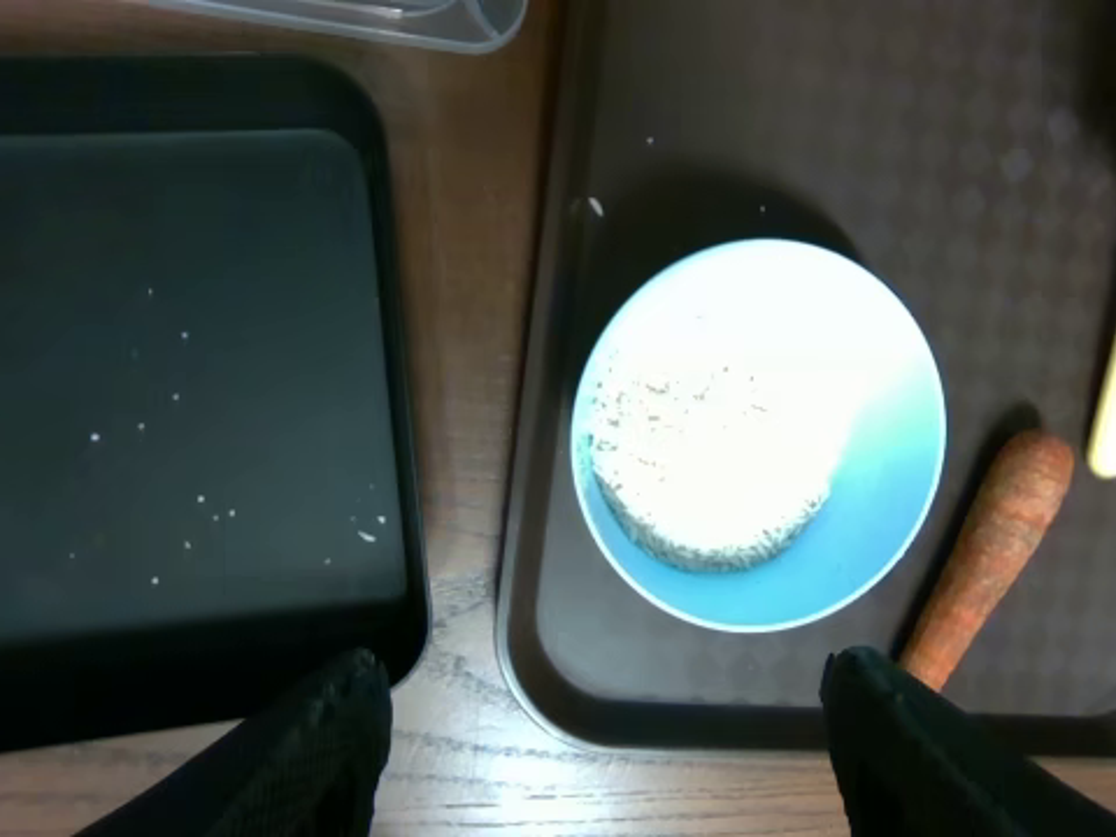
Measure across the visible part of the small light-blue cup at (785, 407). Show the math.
True size ≈ 12.4 cm
Endpoints: (620, 573), (895, 298)
Apparent size = √((895 - 620)² + (573 - 298)²) = 389 px
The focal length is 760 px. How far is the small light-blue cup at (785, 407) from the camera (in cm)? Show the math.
Distance from the camera = focal length × true size / apparent size = 760 × 12.4 / 389 = 24.2 cm
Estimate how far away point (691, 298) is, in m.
0.26
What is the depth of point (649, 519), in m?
0.26
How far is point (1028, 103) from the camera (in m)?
0.28
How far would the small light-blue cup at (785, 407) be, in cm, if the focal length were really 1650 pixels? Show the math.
Distance from the camera = focal length × true size / apparent size = 1650 × 12.4 / 389 = 52.6 cm
